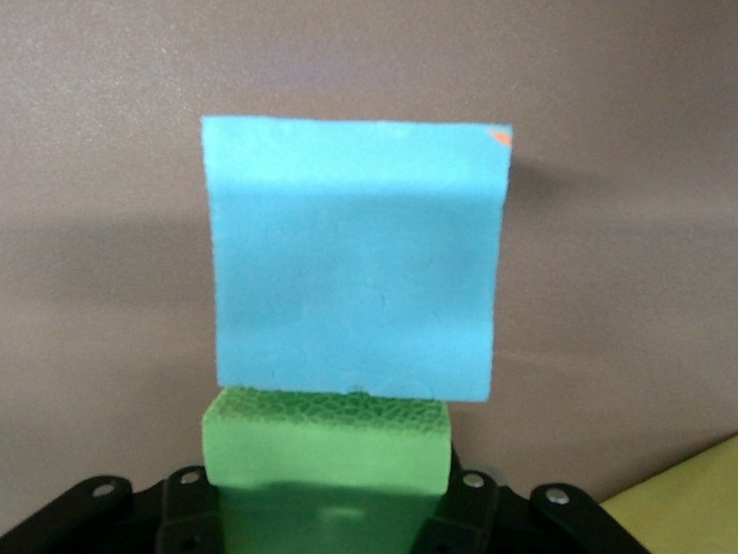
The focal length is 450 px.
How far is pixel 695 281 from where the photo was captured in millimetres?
144

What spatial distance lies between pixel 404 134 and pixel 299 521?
9.0 centimetres

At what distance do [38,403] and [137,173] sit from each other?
0.10 metres

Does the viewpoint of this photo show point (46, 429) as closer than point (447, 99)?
No

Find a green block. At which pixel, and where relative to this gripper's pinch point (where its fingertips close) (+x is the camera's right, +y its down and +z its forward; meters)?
[326, 444], offset (0.000, -0.026, -0.064)

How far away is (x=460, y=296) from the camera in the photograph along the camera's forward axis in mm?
89

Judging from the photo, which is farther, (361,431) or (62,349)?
(62,349)

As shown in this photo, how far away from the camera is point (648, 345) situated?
150 millimetres

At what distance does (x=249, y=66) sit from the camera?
13.6 cm

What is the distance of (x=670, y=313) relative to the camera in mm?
147

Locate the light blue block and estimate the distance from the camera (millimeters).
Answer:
(355,260), 88 millimeters

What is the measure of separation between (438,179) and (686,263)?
10.8 cm

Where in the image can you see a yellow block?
(680, 509)

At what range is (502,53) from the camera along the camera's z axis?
0.13 m

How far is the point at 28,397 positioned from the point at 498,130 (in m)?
0.19

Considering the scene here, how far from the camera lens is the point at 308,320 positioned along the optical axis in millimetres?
92

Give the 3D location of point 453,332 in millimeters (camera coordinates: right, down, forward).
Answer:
(16, 10, 91)

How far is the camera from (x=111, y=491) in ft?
0.34

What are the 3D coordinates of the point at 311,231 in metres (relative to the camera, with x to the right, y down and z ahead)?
(-0.012, -0.010, 0.087)

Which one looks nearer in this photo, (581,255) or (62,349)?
(581,255)
